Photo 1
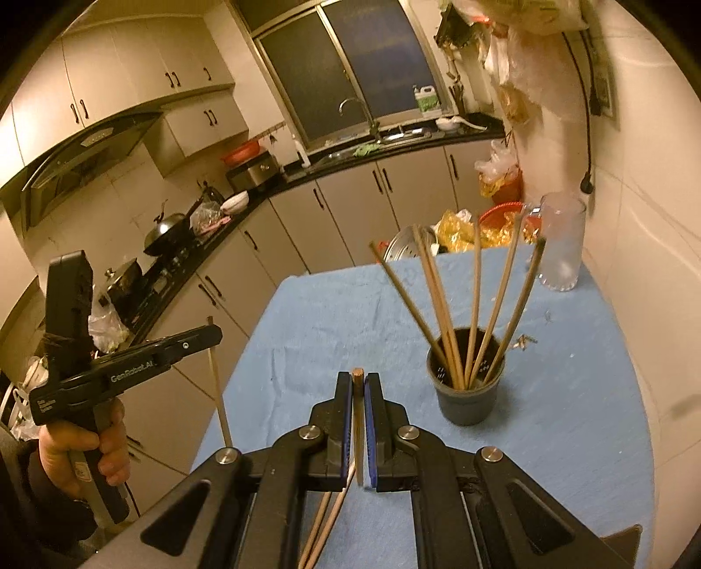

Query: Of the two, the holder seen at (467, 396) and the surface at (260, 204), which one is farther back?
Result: the surface at (260, 204)
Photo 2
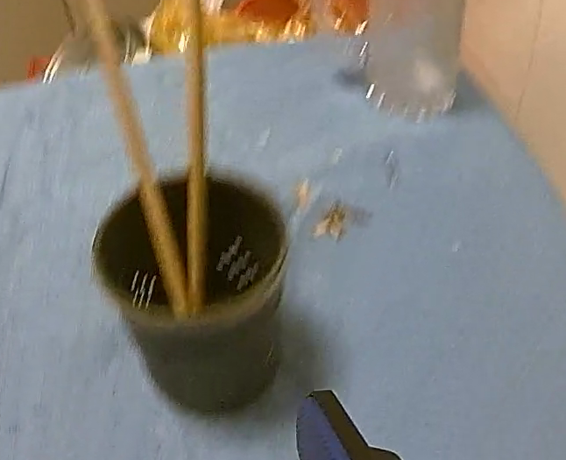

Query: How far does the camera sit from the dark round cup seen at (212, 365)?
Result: around 22 centimetres
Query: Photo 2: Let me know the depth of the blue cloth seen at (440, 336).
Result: around 30 centimetres
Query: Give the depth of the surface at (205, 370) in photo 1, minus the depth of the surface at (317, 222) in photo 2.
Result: 68 centimetres
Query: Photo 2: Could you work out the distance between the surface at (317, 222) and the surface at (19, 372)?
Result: around 21 centimetres
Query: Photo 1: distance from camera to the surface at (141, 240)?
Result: around 118 centimetres
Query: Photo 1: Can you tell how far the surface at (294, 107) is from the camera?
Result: around 159 centimetres
